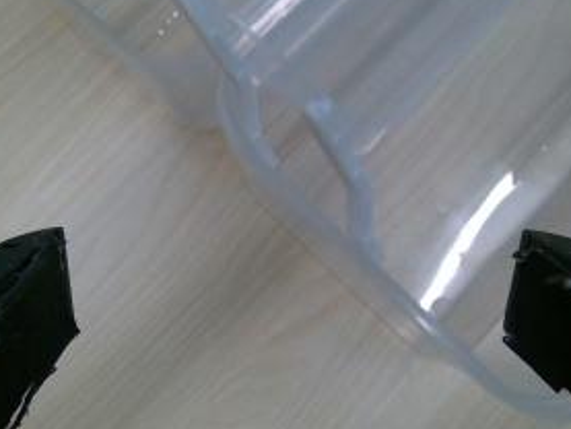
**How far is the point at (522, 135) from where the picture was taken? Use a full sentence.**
The depth at the point at (522, 135) is 11.3in.

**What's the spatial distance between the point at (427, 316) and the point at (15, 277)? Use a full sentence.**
Between the point at (427, 316) and the point at (15, 277), the distance is 9.3in.

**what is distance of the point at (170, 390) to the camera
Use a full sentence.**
By my estimate, the point at (170, 390) is 9.8in from the camera.

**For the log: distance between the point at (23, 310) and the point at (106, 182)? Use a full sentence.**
The vector from the point at (23, 310) to the point at (106, 182) has a length of 8.3in.

